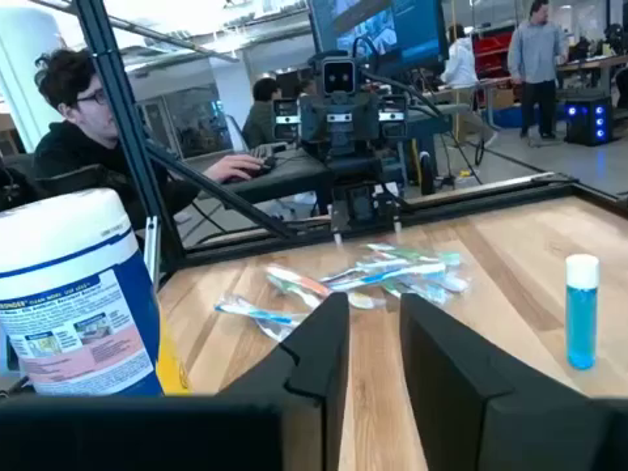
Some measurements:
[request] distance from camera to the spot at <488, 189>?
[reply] It's 79.2 centimetres away.
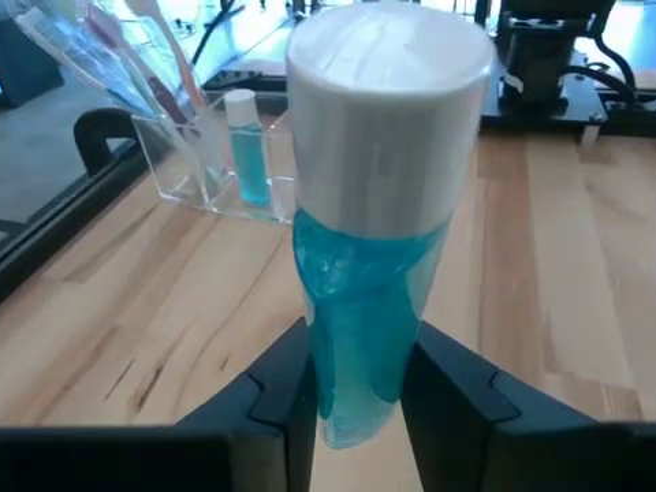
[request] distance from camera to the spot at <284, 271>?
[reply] It's 31.7 centimetres away.
